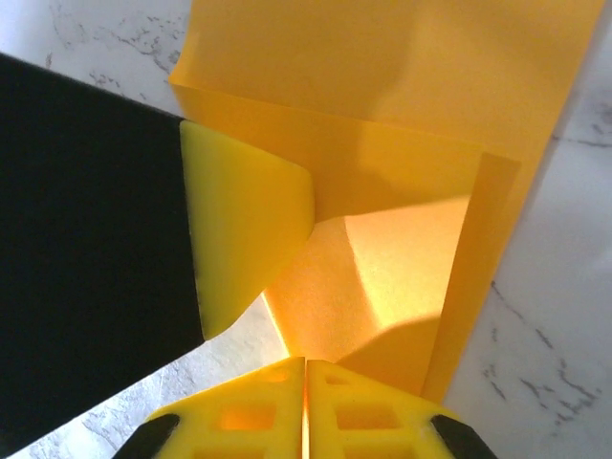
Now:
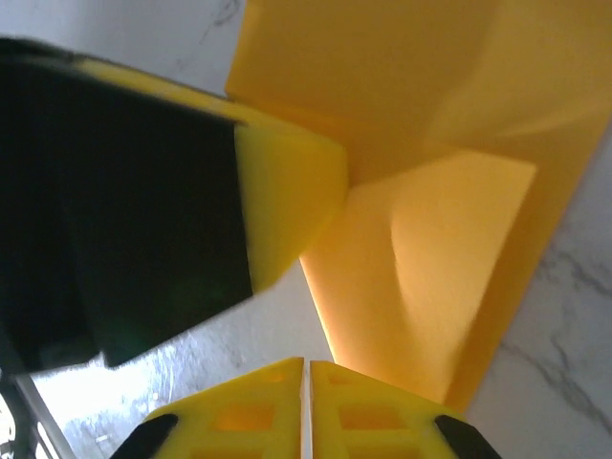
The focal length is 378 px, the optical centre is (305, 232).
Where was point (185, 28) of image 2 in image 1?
out of view
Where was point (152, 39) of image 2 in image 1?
out of view
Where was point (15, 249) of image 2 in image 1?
out of view
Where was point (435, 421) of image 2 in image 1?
on the gripper
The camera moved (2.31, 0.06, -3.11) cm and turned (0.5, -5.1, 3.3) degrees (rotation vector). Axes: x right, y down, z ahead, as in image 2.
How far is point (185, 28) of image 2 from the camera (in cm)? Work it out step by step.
Match in image 1: out of view, so can't triangulate
Estimated depth ≈ 13.6 cm
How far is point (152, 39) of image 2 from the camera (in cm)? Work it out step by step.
Match in image 1: out of view, so can't triangulate
Estimated depth ≈ 14.9 cm
